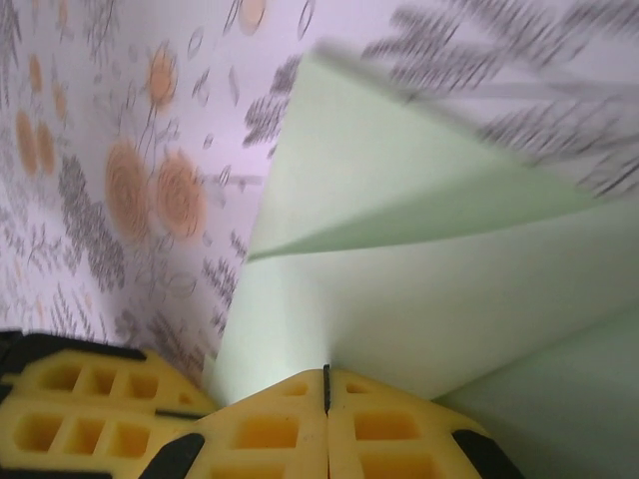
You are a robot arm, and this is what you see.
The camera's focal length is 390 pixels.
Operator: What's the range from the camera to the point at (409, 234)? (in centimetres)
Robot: 7.3
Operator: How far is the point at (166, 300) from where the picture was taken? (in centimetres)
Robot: 14.9
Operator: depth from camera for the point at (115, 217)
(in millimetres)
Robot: 169
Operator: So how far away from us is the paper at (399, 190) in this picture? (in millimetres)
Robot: 74
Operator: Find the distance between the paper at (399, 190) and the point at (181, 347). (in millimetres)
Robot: 113
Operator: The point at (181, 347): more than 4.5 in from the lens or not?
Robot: Yes.
